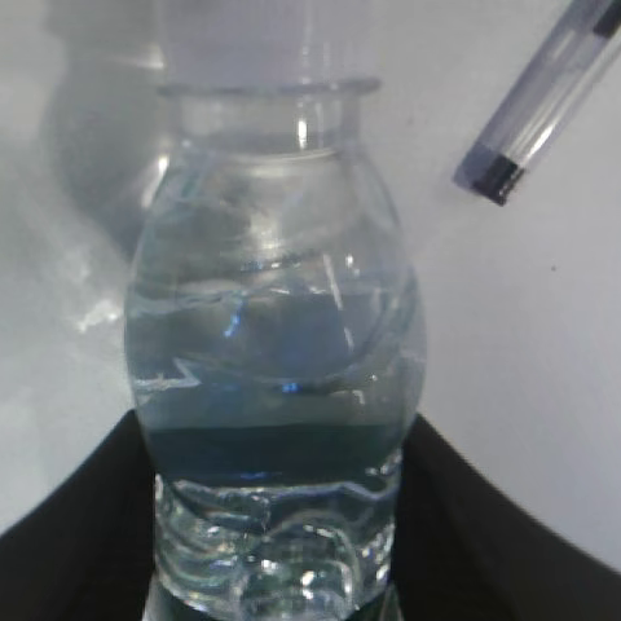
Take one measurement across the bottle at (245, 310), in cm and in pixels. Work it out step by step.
Actual span ≈ 6.9 cm
Edge pixels: (126, 310), (421, 310)
Span in the image = 421 - 126 = 295 px
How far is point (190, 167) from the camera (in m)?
0.131
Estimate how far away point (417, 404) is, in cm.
16.2
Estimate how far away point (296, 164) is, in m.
0.133
